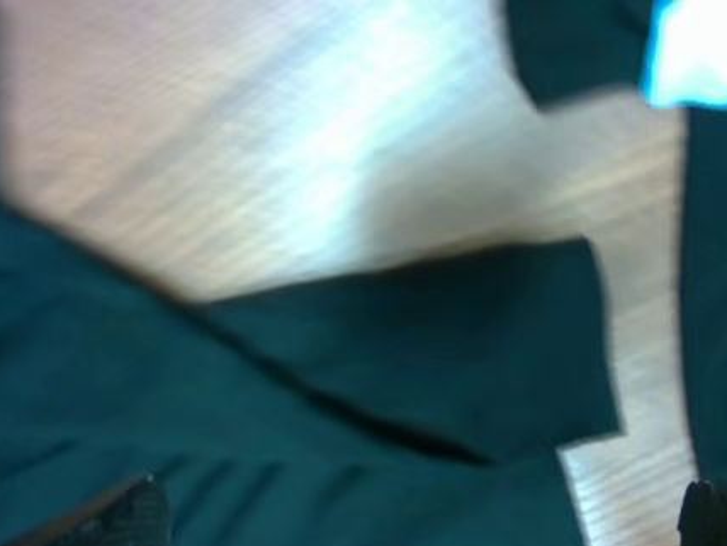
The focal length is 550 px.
To line the gripper up with the black cloth located at [347, 410], it needs to move 1.8 in left.
The forward distance from the fingertips along the approach axis to the black cloth located at [347, 410] is 7.5 in.
